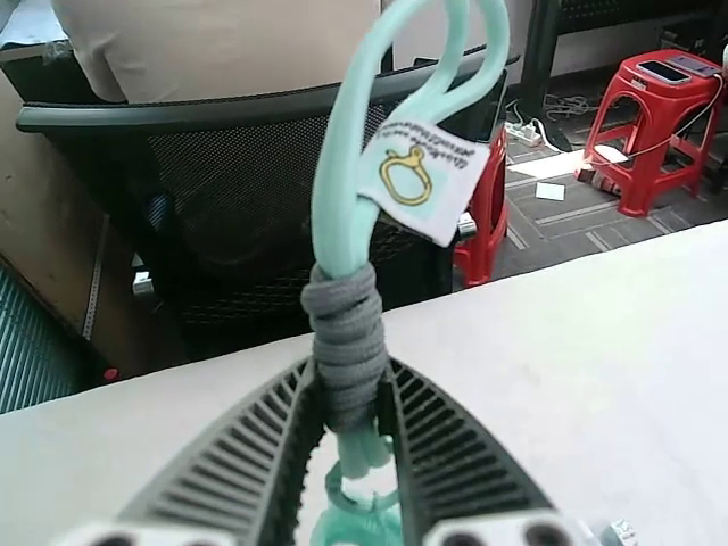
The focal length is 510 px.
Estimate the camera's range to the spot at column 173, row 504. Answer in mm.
I'd estimate 81mm.
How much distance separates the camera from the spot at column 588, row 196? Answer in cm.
It's 207.6cm away.
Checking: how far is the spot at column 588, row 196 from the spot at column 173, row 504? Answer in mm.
approx 2230mm
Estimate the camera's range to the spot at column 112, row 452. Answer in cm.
It's roughly 47.2cm from the lens.
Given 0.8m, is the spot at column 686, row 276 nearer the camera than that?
Yes
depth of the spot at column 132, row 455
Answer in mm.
It's roughly 468mm from the lens.
